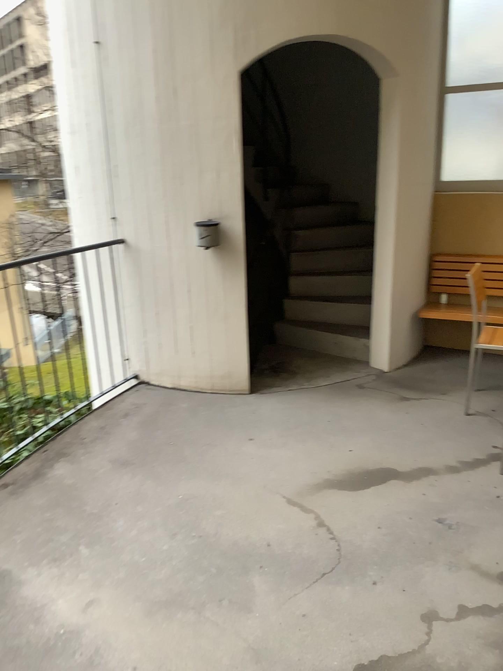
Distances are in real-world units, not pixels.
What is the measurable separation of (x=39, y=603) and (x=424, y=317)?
3.41 meters

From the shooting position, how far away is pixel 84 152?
3680 millimetres

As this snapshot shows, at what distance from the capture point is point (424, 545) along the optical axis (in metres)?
2.18

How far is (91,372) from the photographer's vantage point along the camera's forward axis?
4004mm

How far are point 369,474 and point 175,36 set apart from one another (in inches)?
104

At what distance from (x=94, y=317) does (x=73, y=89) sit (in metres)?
1.52

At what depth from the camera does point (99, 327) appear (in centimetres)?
399

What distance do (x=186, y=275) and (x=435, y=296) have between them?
208cm

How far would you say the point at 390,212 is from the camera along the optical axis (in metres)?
3.97

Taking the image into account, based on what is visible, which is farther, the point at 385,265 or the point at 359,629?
the point at 385,265

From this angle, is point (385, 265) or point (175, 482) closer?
point (175, 482)

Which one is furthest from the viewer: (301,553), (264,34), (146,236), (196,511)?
(146,236)

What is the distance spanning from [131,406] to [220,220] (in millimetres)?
1312

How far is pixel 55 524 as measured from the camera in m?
2.38

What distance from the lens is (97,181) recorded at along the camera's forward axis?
3.71 m

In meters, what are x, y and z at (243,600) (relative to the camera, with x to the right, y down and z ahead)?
(-0.02, 0.93, 1.91)

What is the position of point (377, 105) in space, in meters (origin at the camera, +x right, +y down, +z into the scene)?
(0.83, -1.47, 3.66)

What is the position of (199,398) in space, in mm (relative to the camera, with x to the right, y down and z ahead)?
(-339, 464, 3676)

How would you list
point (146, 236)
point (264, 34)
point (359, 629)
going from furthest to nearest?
point (146, 236) > point (264, 34) > point (359, 629)

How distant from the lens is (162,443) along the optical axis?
308 centimetres

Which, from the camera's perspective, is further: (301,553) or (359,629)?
(301,553)

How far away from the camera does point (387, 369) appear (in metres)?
4.13

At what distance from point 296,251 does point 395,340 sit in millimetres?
1261
